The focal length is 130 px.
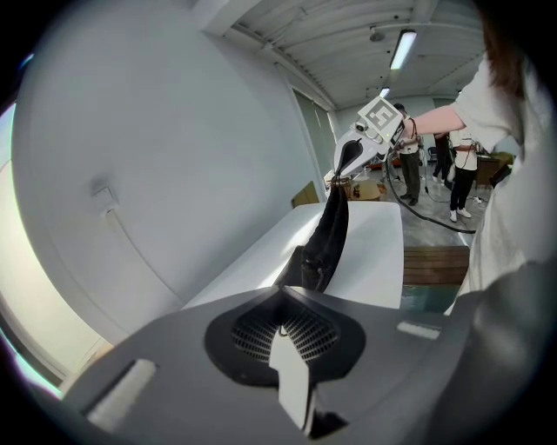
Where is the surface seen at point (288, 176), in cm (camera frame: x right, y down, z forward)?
(9.5, -40.5, 118.0)

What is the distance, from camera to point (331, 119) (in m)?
3.840

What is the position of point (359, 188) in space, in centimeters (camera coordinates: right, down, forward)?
(141.7, -55.6, 202.0)

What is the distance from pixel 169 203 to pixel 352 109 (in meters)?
6.277

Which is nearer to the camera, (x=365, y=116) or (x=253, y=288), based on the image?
(x=365, y=116)

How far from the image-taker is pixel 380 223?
1.430ft

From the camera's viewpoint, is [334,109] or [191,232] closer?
[191,232]

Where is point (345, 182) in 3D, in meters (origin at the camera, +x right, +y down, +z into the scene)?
(1.193, -0.657, 2.107)

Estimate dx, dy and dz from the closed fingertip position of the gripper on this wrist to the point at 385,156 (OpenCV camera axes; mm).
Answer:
(234, -198, 116)

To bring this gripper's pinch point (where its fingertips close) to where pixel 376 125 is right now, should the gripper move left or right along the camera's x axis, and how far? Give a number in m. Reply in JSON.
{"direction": "right", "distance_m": 0.189}

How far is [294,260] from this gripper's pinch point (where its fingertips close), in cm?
34.5

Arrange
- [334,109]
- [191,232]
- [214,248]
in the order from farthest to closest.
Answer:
[334,109]
[214,248]
[191,232]

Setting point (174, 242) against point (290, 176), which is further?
point (290, 176)

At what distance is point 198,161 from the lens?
0.554 m

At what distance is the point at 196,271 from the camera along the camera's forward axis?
1.738 feet

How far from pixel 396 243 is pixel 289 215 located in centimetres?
58.4

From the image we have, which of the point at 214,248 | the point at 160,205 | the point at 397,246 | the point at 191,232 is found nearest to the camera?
the point at 397,246

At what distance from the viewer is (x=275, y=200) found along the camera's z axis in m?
1.012

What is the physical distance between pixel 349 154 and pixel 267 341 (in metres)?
0.368

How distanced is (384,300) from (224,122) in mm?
1060

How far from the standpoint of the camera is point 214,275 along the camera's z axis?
1.955 feet

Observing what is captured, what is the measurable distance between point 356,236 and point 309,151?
1553 mm

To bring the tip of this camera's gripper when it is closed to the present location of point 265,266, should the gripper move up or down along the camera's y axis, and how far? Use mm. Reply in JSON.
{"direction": "down", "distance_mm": 125}

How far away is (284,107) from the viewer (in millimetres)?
1202

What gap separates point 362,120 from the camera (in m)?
0.208

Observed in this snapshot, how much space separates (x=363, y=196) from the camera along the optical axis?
186.5 cm

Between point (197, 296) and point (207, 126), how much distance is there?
0.846 metres
